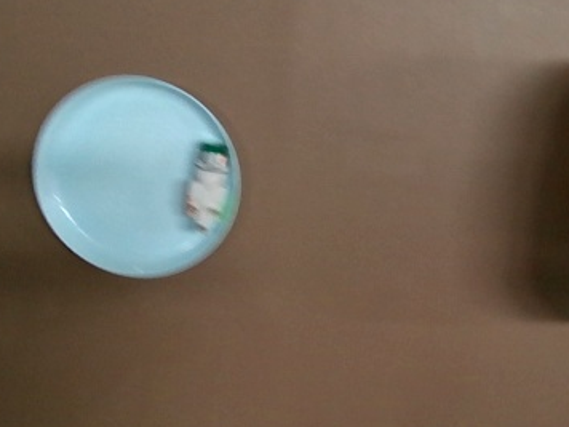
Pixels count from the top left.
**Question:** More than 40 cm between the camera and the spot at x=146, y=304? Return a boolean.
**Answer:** True

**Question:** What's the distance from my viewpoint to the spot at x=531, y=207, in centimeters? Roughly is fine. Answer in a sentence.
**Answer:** The depth of the spot at x=531, y=207 is 60 cm.

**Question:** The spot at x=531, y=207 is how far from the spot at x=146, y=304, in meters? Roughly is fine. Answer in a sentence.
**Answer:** The distance of the spot at x=146, y=304 from the spot at x=531, y=207 is about 0.39 m.

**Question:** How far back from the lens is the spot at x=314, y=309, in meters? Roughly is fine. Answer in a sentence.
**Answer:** The spot at x=314, y=309 has a depth from the camera of 0.62 m.

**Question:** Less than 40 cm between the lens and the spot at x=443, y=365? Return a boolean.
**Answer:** False

